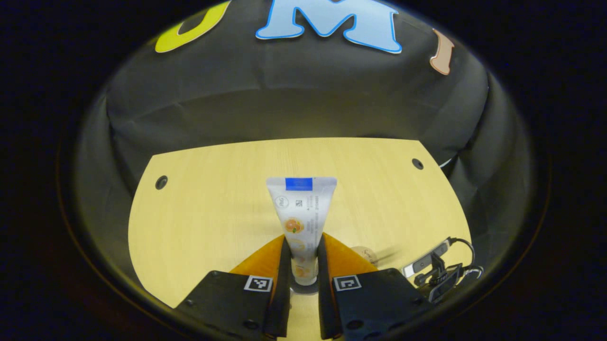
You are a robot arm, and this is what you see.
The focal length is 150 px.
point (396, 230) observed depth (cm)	32.3
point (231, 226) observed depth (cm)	31.1
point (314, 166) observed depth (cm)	44.3
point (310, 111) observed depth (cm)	44.2
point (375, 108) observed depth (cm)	43.0
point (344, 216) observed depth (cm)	35.1
